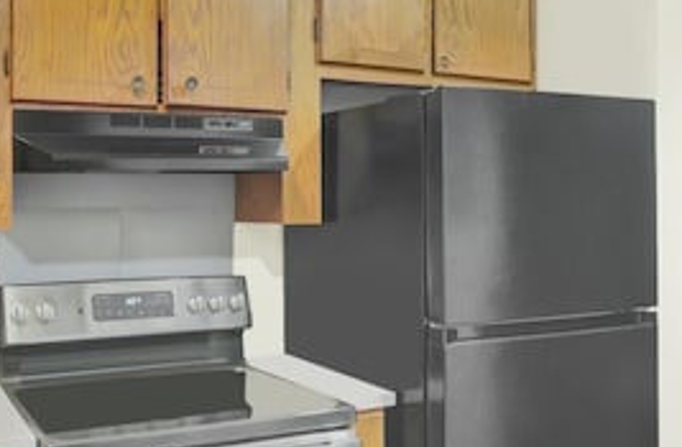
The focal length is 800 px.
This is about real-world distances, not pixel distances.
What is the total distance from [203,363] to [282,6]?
1.04 m

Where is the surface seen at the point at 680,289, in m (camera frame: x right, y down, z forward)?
(0.95, 0.19, 2.52)

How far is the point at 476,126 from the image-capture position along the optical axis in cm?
200

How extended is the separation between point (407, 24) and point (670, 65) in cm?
73

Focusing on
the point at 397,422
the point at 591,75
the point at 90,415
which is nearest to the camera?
the point at 90,415

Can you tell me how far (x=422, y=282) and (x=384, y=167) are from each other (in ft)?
1.06

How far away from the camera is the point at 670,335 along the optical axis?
2488 mm

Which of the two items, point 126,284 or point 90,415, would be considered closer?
point 90,415

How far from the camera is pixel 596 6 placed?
2.58 m

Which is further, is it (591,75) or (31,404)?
(591,75)

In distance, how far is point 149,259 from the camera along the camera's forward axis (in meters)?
2.29

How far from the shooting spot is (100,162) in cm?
190

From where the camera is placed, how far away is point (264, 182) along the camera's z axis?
233 cm

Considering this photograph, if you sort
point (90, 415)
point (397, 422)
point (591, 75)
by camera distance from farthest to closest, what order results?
point (591, 75)
point (397, 422)
point (90, 415)

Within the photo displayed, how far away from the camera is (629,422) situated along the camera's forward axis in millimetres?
2278

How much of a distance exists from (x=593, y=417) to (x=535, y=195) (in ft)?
1.98

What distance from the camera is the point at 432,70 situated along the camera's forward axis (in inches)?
100

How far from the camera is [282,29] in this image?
7.34ft

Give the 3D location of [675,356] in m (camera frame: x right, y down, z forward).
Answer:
(0.93, 0.38, 2.49)

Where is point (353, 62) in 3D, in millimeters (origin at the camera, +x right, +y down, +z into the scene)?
(23, -468, 2386)

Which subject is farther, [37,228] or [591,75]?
[591,75]

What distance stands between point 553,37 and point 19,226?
1.77 m

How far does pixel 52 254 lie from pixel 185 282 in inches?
15.4
